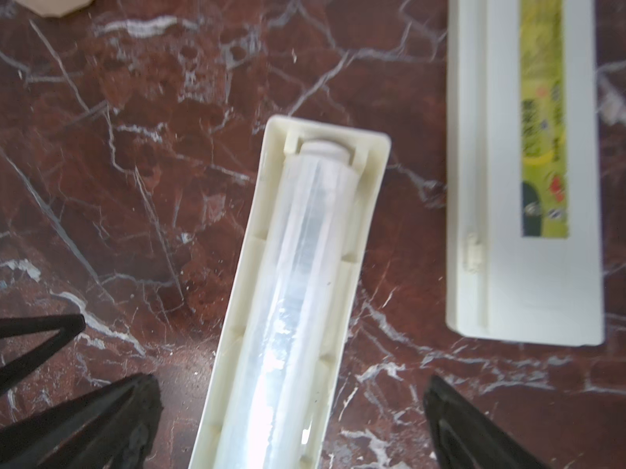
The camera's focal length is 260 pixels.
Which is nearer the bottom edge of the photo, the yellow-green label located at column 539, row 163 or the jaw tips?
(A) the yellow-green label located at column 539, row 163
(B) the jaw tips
(B) the jaw tips

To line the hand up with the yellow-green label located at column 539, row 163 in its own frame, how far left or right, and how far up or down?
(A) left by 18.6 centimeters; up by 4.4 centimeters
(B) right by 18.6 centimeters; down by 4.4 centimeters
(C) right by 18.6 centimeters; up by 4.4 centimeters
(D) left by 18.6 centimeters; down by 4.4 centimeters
(C) right by 18.6 centimeters; up by 4.4 centimeters

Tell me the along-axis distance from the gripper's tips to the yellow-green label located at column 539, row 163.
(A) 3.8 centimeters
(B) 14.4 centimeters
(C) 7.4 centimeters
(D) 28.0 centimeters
(B) 14.4 centimeters

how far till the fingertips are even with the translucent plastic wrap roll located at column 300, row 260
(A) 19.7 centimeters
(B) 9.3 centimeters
(B) 9.3 centimeters

